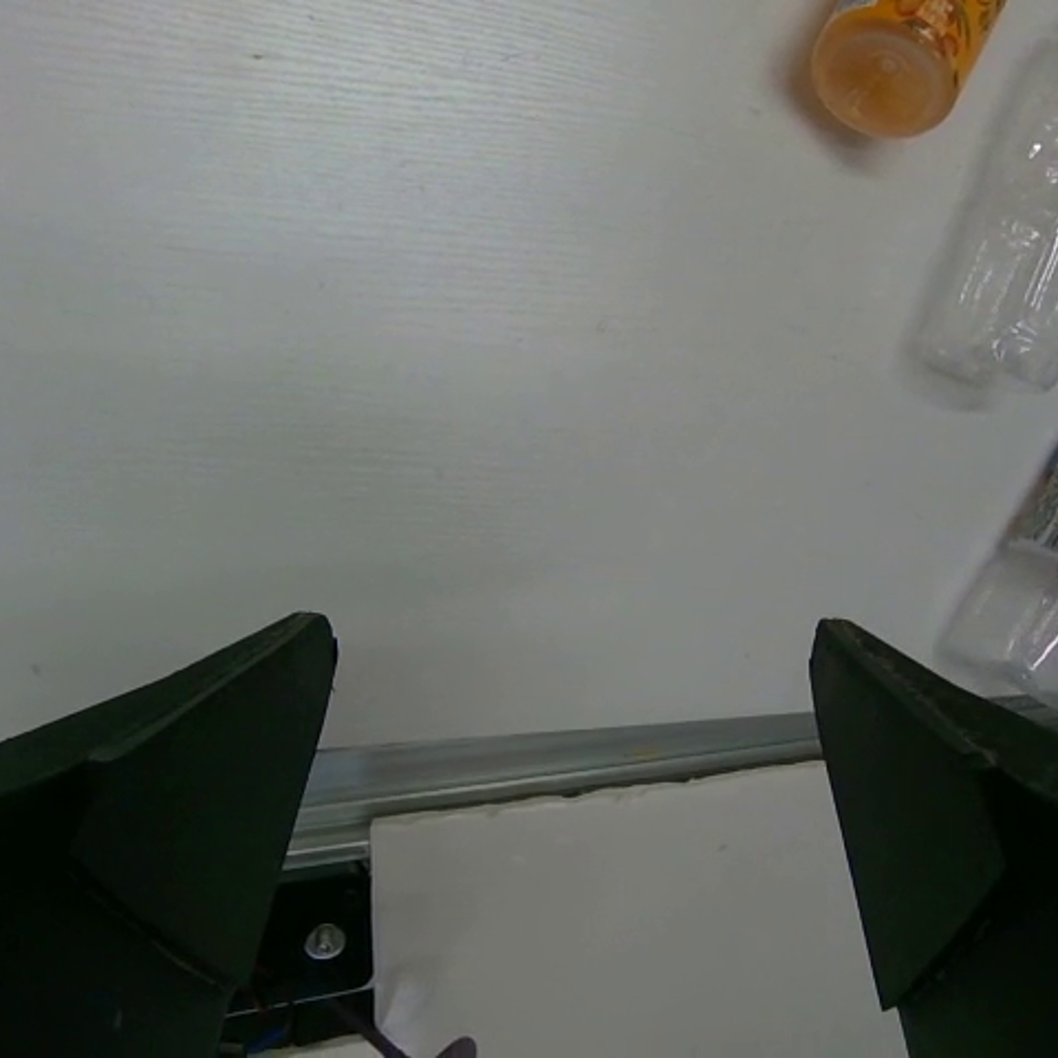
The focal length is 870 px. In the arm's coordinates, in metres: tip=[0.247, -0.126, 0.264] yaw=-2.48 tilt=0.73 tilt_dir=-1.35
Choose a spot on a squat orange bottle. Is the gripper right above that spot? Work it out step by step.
Squat orange bottle: at (891, 60)
Spot straight below the gripper: (388, 448)
Offset right in the picture ~ 0.200 m
Offset up in the picture ~ 0.156 m
Picture right, in the arm's axes = (cos(yaw), sin(yaw)) = (cos(-2.48), sin(-2.48)) = (-0.789, -0.614)
Picture up, in the arm's axes = (-sin(yaw), cos(yaw)) = (0.614, -0.789)
Move = offset right * picture right + offset up * picture up = 0.200 * (-0.789, -0.614) + 0.156 * (0.614, -0.789) = (-0.062, -0.246) m
New position = tip + move = (0.247, -0.126) + (-0.062, -0.246) = (0.185, -0.372) m
Length of the move = sqrt((-0.062)**2 + (-0.246)**2) = 0.254 m
Lined up (within 0.02 m)? 0.254 >= 0.02, so no
